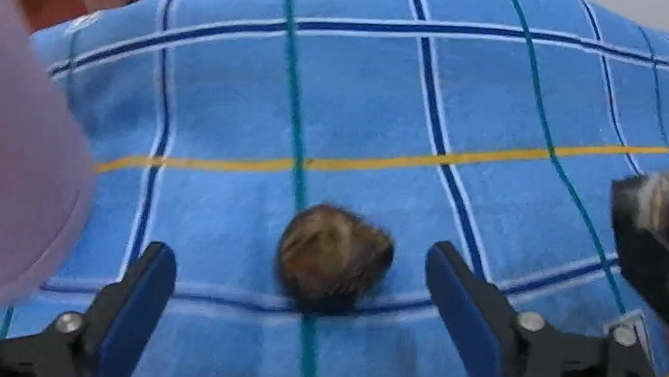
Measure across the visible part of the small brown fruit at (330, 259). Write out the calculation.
Real size ≈ 4.4 cm
Edge pixels: (302, 309), (357, 214)
Apparent size = √((357 − 302)² + (309 − 214)²) = 110 px
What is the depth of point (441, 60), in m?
0.203
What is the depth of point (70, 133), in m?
0.167
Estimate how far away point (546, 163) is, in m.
0.184
